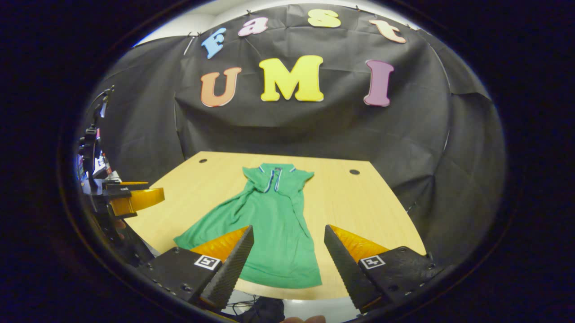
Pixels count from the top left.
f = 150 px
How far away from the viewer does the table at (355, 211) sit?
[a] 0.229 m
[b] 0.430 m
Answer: [b]
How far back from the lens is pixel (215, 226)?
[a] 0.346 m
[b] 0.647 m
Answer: [a]
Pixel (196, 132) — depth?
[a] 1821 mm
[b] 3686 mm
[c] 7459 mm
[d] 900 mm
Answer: [d]
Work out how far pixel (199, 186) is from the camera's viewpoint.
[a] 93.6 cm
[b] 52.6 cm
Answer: [b]
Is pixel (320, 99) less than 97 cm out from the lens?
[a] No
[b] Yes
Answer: [b]
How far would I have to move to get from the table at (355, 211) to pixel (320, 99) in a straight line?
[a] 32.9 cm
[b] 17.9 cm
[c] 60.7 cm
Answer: [c]
